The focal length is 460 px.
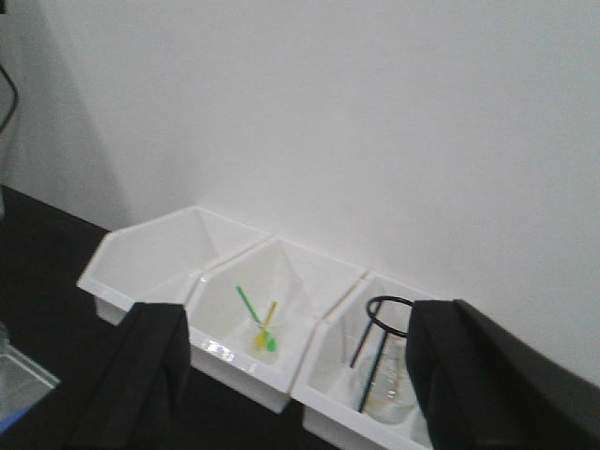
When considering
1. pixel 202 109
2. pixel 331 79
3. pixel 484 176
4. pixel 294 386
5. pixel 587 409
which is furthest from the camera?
pixel 202 109

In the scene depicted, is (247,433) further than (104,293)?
No

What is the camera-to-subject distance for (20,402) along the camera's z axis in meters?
0.476

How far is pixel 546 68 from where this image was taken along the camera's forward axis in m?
0.525

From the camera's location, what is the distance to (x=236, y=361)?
20.35 inches

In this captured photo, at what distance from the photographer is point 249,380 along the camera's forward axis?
20.99 inches

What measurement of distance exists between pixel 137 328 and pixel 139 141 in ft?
2.539

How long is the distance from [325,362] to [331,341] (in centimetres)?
2.4

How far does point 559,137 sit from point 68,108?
814 mm

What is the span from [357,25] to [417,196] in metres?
0.238

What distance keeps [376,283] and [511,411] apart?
583mm

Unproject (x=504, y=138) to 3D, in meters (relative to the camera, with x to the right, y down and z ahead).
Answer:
(0.247, -0.089, 0.559)

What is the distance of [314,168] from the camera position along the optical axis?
0.679 metres

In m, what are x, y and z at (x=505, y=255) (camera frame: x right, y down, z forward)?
(0.261, 0.055, 0.587)

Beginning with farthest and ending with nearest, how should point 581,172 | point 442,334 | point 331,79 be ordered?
point 331,79 > point 581,172 > point 442,334

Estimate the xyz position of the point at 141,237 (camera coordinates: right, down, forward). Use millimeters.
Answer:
(-229, 38, 674)

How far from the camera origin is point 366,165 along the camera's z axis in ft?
2.111

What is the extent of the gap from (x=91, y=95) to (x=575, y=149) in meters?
0.770

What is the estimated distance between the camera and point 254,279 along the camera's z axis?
0.669 m

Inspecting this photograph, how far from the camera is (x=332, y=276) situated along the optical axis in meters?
0.691

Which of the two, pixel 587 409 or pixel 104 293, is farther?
pixel 104 293

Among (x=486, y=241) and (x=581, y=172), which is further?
(x=486, y=241)

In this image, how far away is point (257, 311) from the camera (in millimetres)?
686
